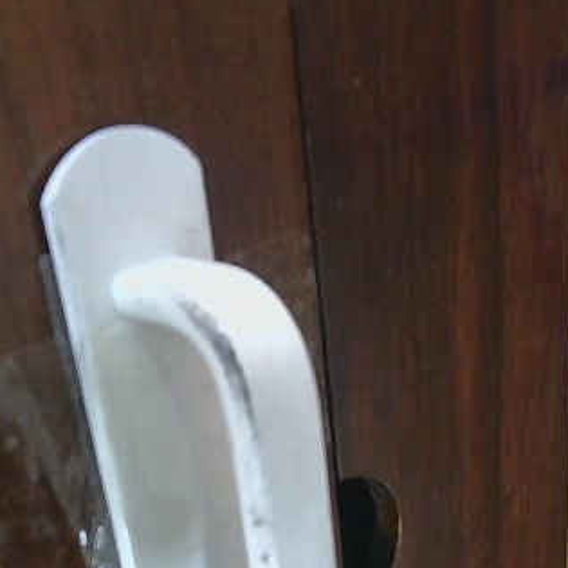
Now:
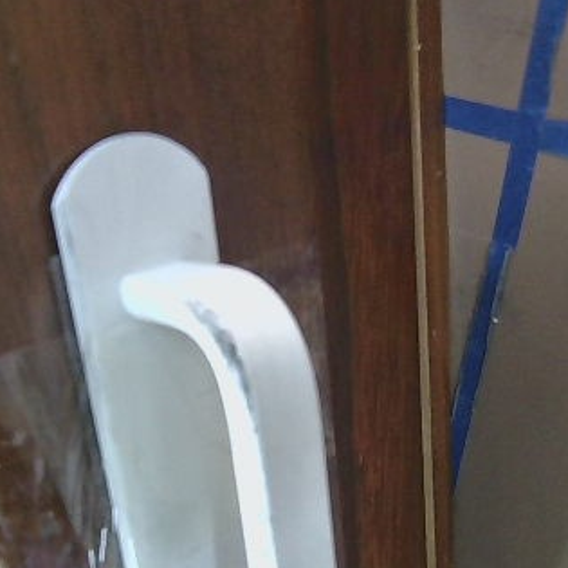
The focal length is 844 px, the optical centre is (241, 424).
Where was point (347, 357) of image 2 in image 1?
[499, 368]
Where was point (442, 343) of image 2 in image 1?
out of view
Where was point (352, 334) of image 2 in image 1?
[505, 339]
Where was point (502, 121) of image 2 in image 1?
out of view
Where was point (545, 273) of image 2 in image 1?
out of view
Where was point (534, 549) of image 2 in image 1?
out of view
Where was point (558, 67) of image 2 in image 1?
out of view
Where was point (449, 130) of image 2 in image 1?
out of view
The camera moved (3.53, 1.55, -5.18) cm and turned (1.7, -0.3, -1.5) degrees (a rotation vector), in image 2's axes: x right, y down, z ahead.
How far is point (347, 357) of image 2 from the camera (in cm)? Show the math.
Match in image 1: (499, 368)
Lens distortion: small
Corrected for the turn = (499, 368) rotated by (-1.7, 0.3, 1.5) degrees = (505, 400)
Disparity in x = 505 - 347 = 158 px
Pixels from centre = 505 - 241 = 264 px
Depth = (focal length * move right - pixels from centre * move ahead) / disparity = (844 * 3.53 - 264 * (-5.18)) / 158 = (2979.32 - (-1367.52)) / 158 = 4346.84 / 158 = 27.5 cm
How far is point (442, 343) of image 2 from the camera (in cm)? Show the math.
Match in image 1: out of view, so can't triangulate
Depth by eye ~ 30.2 cm
